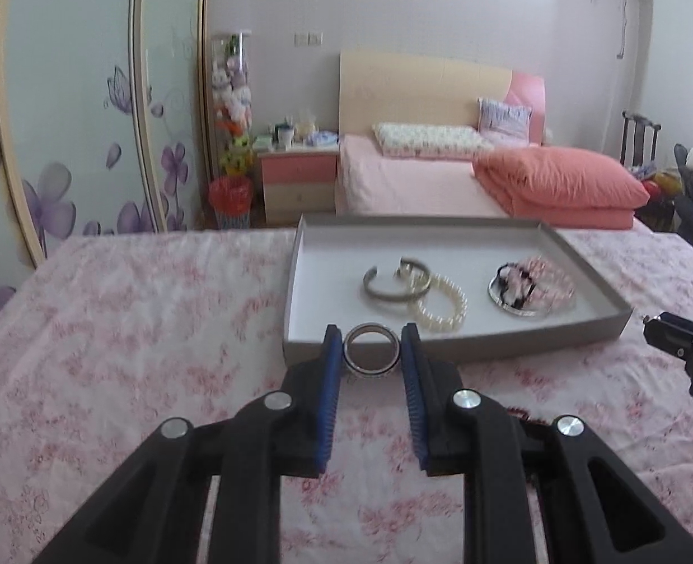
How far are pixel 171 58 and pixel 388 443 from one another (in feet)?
6.24

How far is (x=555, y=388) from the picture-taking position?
0.23 meters

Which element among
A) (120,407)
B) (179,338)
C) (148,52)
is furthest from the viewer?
(148,52)

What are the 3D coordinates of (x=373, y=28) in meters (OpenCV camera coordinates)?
(0.142, -1.566, 1.718)

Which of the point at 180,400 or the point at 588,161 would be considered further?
the point at 588,161

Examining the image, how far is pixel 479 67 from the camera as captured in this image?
6.011 feet

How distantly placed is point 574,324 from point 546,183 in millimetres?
1048

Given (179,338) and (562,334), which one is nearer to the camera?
(562,334)

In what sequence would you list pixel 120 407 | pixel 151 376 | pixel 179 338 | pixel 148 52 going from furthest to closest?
pixel 148 52 > pixel 179 338 > pixel 151 376 > pixel 120 407

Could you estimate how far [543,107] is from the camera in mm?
1951

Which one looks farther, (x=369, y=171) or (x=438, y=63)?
(x=438, y=63)

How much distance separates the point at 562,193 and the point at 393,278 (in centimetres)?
107.3

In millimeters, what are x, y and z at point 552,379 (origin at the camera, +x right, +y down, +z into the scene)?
(168, 85, 240)

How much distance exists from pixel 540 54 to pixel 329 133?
5.536 ft

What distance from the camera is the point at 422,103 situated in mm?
1953

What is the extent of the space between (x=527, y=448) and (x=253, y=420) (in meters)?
0.06

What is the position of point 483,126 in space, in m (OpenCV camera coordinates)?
(0.888, -1.007, 1.954)

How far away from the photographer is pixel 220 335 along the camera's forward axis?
0.29 meters

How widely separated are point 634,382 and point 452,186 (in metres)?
1.34

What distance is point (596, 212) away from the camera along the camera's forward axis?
1106 mm

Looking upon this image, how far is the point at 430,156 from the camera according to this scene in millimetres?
1718

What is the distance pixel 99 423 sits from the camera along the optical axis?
19.7 centimetres

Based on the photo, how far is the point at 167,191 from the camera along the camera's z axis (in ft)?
4.95
